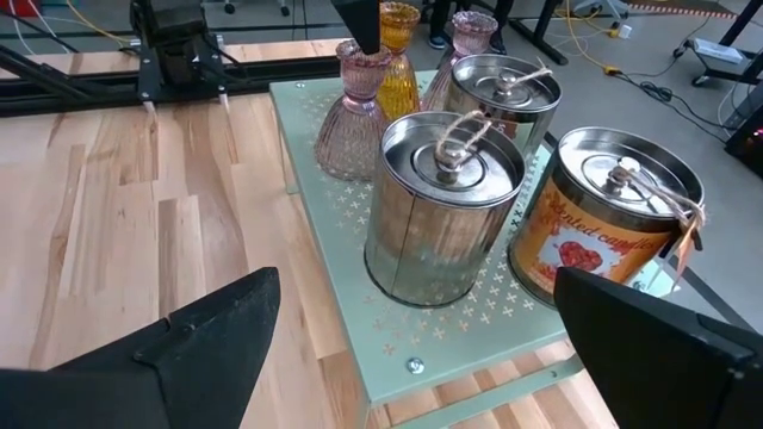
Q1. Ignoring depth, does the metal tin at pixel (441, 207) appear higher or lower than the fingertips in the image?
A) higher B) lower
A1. A

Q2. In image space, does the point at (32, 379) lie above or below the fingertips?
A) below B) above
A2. A

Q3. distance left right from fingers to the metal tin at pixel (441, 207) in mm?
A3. right: 13 millimetres

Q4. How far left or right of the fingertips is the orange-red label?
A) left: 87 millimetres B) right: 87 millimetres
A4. B

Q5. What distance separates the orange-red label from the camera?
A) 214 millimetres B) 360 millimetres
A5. A

